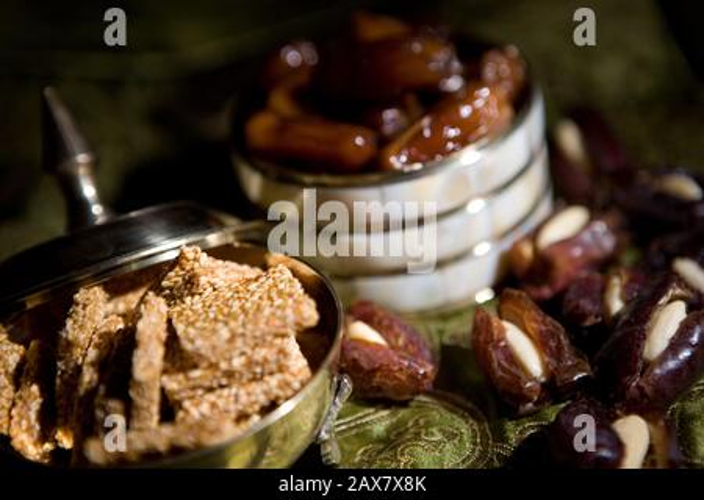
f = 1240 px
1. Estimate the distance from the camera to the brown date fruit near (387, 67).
434 mm
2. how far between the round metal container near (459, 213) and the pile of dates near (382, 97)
49 mm
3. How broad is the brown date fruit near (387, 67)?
21 mm
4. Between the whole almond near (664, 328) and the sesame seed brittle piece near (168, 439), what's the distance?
157 mm
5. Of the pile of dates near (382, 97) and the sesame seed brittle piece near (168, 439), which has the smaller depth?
the sesame seed brittle piece
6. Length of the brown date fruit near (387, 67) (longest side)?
51 mm
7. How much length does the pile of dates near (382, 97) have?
100 mm
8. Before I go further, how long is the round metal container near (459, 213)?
101 mm
